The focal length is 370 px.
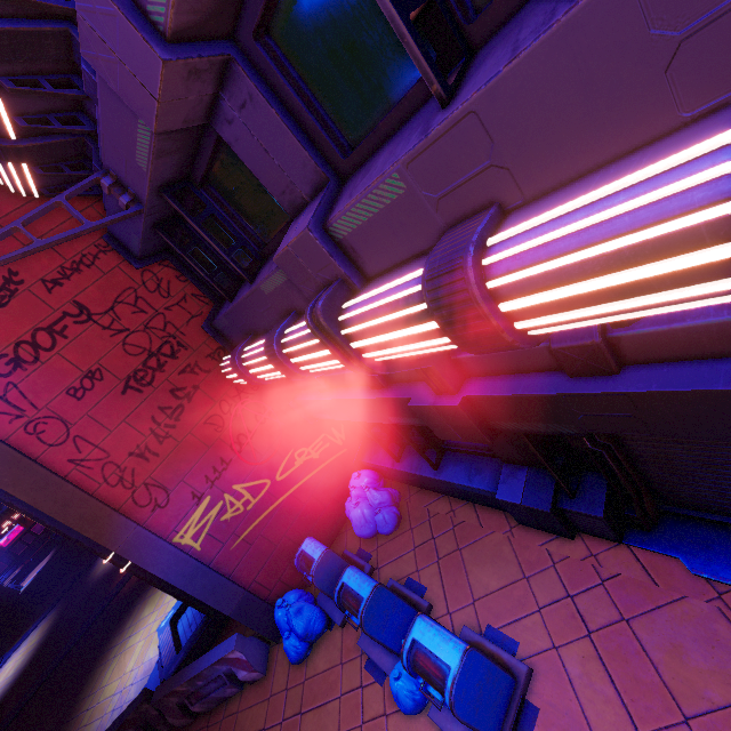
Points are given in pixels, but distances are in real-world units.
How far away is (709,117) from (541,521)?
5163 millimetres

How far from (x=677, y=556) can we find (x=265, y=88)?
657 cm

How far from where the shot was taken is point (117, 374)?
6.56 metres

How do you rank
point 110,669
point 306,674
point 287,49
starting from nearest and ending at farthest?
1. point 287,49
2. point 306,674
3. point 110,669

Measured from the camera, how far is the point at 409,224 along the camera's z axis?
2762 mm

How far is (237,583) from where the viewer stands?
7.37 m

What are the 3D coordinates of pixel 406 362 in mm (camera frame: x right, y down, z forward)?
(430, -30, 3873)

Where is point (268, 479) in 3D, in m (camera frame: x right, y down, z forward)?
(-2.09, 2.46, 7.91)

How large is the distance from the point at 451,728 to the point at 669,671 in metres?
2.56

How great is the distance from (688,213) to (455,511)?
651 centimetres

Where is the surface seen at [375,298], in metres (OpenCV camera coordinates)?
(0.08, -0.55, 3.02)

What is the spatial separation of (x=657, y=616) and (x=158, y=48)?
7.14m

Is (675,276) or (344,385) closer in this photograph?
(675,276)

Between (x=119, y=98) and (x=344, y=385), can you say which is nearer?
(x=119, y=98)

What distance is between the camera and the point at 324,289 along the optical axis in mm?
3670

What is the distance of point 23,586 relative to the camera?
32.0 m

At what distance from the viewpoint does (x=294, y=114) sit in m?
3.24

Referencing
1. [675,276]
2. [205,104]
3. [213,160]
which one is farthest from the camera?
[213,160]

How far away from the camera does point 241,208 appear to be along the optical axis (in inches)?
199

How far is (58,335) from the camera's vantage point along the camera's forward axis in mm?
6160

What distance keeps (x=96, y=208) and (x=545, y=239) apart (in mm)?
7833

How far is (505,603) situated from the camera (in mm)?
5203

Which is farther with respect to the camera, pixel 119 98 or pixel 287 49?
pixel 119 98
